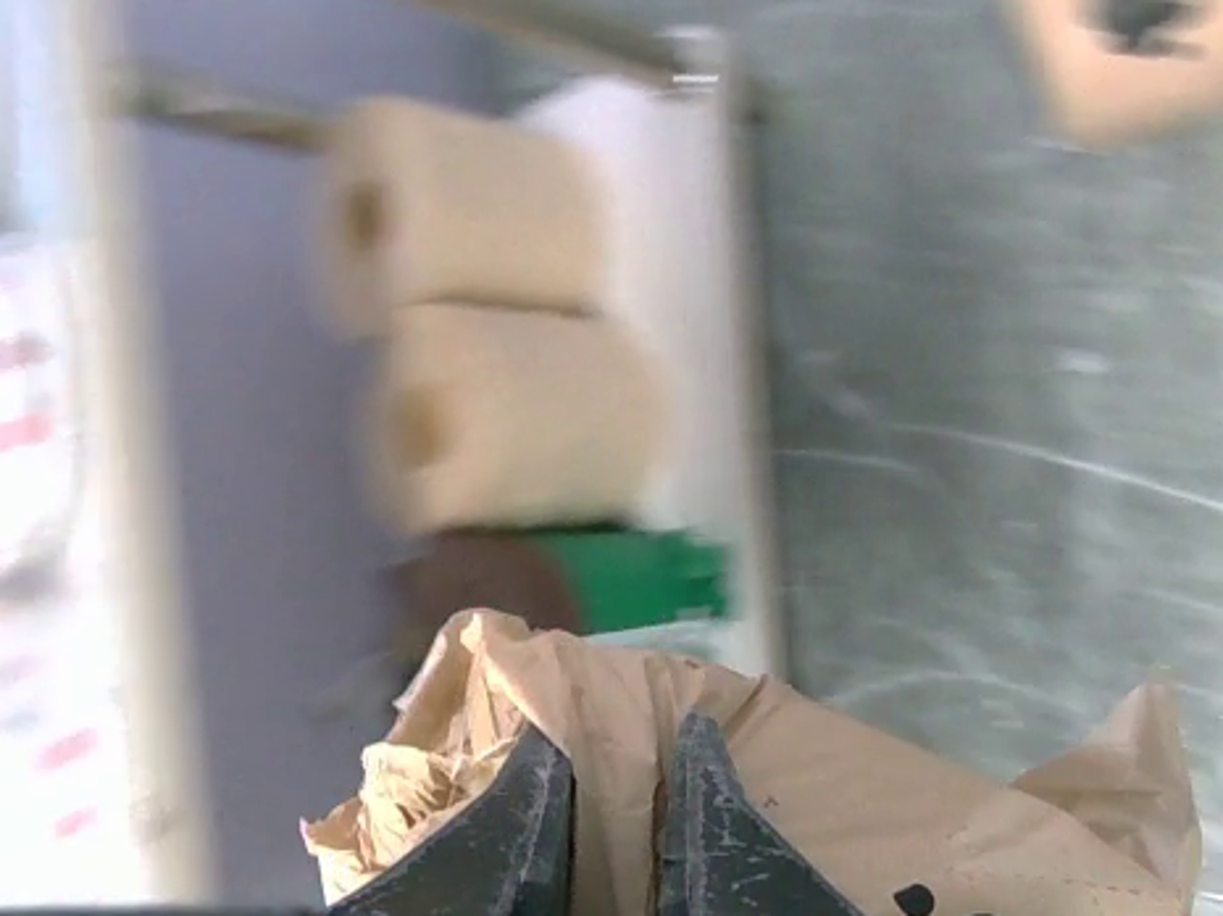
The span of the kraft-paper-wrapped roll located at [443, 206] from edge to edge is 8.8 centimeters.
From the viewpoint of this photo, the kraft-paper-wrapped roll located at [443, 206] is 47.9 centimeters away.
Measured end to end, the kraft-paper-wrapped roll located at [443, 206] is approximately 14.3 centimeters.
